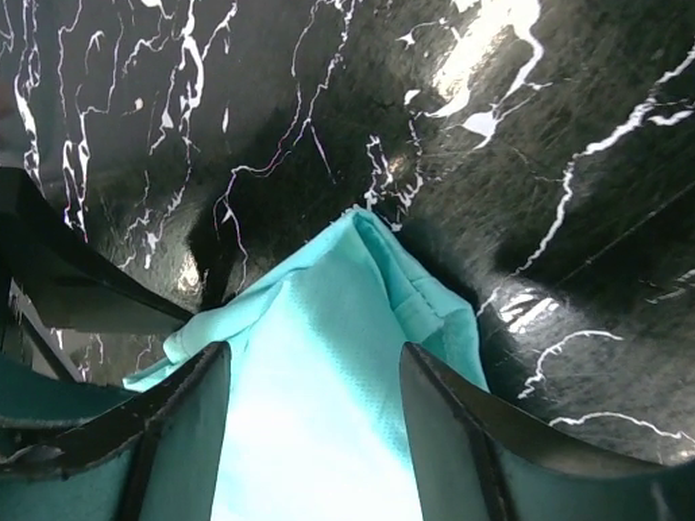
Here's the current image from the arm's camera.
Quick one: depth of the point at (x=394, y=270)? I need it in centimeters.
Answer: 17.8 centimeters or so.
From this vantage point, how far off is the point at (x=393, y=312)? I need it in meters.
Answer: About 0.178 meters from the camera.
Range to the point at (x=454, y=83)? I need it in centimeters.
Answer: Looks like 15.6 centimeters.
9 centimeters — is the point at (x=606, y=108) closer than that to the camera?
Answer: No.
